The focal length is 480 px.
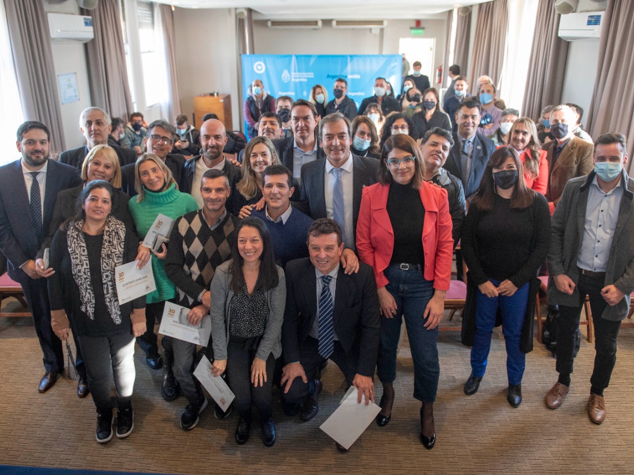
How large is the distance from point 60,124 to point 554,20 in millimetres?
6347

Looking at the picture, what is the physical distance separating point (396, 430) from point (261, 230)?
54.0 inches

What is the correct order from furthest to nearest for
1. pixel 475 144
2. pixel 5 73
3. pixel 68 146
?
pixel 68 146, pixel 5 73, pixel 475 144

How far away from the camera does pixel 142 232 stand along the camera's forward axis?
270cm

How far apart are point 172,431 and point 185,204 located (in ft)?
4.18

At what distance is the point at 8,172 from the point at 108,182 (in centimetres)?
60

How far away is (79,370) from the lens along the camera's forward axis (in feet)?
9.97

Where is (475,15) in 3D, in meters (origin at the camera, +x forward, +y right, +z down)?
(10.31, 3.42, -4.79)

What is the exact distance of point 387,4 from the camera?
978 centimetres

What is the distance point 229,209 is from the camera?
3.05 meters

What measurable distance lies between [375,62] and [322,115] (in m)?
3.58

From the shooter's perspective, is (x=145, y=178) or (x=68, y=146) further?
(x=68, y=146)

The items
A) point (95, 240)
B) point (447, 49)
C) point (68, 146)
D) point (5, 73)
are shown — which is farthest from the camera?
point (447, 49)

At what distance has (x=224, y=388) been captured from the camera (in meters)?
2.55

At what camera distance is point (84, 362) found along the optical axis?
2.48 metres

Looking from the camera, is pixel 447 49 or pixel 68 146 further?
pixel 447 49

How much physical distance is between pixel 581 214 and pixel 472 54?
8728 millimetres

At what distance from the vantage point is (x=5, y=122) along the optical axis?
4.58m

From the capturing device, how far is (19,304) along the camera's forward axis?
4170 mm

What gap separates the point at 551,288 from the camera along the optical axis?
9.15 ft

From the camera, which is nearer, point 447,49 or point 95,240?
point 95,240

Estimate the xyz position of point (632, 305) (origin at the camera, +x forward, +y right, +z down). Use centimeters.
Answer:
(345, 228, 49)

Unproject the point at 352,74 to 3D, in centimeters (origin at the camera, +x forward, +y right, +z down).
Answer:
(979, 72, -332)
